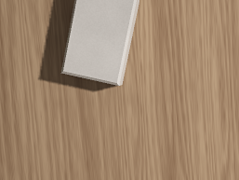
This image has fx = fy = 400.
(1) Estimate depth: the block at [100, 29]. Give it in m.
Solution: It's about 0.229 m away.
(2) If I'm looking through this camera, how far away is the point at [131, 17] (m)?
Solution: 0.227 m or so.
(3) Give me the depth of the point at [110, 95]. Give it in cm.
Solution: Estimated at 24.8 cm.
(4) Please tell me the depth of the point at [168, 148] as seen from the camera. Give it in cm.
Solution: About 24.5 cm from the camera.
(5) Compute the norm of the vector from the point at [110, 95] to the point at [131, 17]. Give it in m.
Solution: Around 0.050 m, point to point.
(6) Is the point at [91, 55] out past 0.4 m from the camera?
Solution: No
